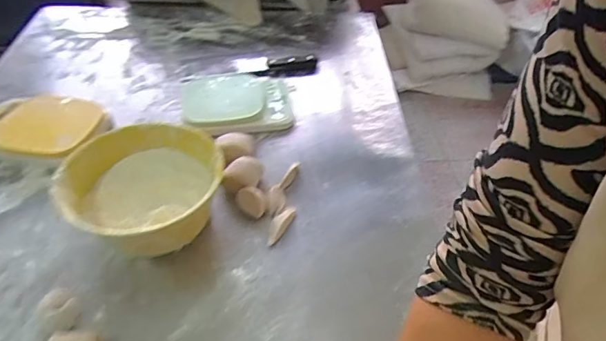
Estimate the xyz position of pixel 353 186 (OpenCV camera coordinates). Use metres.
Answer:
(0.083, 0.025, 0.732)

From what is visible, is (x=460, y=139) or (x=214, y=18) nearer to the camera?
(x=214, y=18)

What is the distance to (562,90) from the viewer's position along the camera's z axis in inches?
8.23

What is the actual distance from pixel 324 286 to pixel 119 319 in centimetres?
25.1

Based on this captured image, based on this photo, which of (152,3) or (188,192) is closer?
(188,192)

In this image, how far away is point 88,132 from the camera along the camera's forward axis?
0.777 meters

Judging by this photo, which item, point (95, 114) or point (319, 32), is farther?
point (319, 32)

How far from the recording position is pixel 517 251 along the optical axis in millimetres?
245

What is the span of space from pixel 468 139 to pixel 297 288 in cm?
156.4

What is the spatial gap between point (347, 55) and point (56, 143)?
0.591 m

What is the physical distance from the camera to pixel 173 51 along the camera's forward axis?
103.0cm

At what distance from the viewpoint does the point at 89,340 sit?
53.9cm

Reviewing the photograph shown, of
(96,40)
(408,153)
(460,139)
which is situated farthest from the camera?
(460,139)

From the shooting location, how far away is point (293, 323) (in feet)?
1.854

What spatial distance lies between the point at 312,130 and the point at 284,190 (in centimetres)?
15.5

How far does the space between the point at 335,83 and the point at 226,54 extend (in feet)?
0.808

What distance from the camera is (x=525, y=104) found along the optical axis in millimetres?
232

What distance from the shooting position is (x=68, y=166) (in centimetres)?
63.9

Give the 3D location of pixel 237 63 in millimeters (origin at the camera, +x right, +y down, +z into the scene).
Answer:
(-133, -226, 985)

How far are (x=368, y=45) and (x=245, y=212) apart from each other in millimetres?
570

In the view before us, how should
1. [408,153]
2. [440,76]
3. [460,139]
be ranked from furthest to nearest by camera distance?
[440,76] → [460,139] → [408,153]

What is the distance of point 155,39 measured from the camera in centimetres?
106.1

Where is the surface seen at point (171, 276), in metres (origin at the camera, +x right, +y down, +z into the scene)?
(-0.170, 0.140, 0.622)
